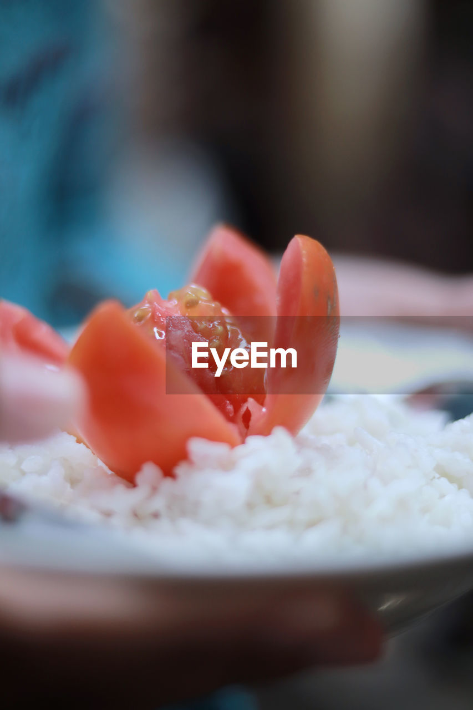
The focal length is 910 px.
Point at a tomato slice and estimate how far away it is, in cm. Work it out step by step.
Location: (301, 336)
Opposite edges: (286, 428), (316, 242)
Apparent span = sqrt((316 - 286)^2 + (428 - 242)^2) = 188 px
Real span ≈ 4.8 cm
Depth = focal length * real span / apparent span = 910 * 4.8 / 188 = 23.2 cm
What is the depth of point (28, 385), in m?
0.182
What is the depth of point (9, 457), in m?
0.243
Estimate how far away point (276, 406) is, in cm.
23.4
